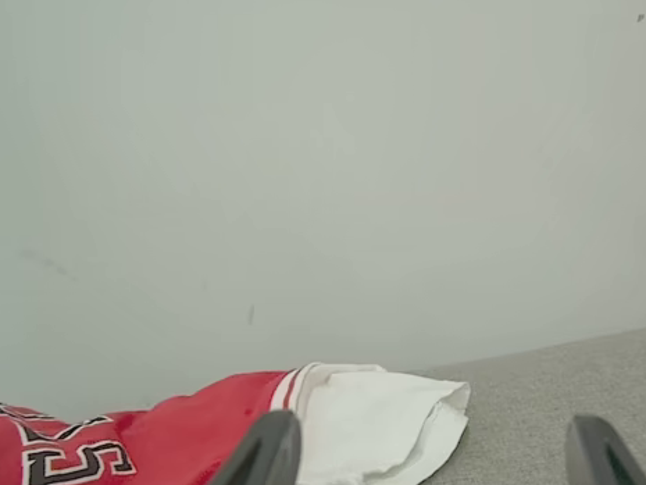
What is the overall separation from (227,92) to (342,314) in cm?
20.8

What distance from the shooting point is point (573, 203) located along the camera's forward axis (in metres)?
0.585

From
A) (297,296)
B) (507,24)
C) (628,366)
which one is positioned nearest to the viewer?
(628,366)

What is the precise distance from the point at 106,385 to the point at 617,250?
0.484m

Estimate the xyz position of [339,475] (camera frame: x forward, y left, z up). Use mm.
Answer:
(304, -7, -106)

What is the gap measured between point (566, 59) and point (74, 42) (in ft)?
1.248

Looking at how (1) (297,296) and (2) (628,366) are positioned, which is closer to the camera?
(2) (628,366)

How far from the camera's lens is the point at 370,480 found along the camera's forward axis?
0.304 m

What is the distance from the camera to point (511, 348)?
623 mm

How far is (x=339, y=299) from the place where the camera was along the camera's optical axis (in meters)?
0.619

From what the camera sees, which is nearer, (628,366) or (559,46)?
(628,366)

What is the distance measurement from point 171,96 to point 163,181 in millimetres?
68

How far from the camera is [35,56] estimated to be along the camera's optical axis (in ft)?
1.884

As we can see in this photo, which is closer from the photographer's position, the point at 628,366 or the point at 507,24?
the point at 628,366

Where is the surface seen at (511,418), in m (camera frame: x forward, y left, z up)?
(0.340, -0.098, -0.092)

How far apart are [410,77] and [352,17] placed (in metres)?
0.062

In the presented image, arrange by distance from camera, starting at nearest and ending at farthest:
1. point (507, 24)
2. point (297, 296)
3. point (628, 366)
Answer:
point (628, 366) → point (507, 24) → point (297, 296)

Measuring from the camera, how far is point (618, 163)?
0.573 m

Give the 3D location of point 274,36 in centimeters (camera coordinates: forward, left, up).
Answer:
(56.1, 3.5, 15.5)

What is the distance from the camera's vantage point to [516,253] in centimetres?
59.9

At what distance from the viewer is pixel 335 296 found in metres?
0.618

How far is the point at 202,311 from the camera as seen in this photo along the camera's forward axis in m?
0.627

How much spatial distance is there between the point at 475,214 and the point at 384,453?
1.055 feet
